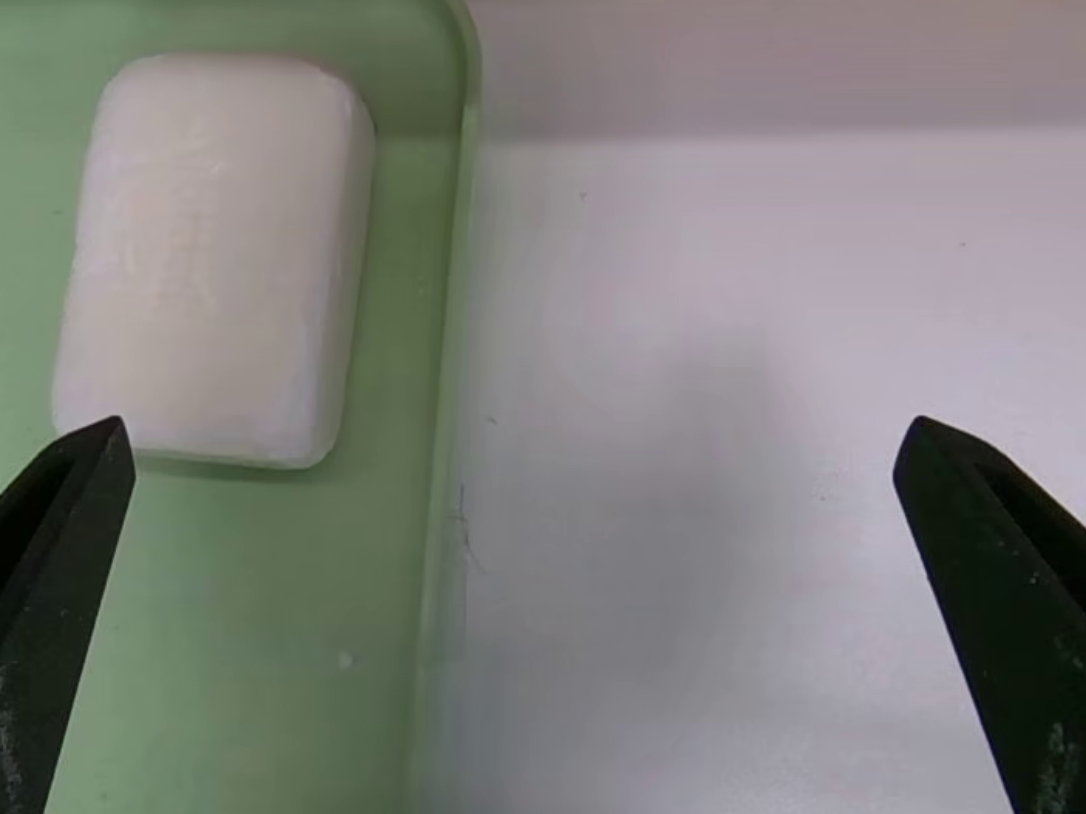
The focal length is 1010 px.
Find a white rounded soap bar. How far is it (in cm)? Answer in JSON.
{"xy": [206, 335], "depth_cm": 20.4}
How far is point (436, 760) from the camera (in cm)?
21.3
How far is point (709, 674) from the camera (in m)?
0.205
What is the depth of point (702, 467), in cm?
21.2
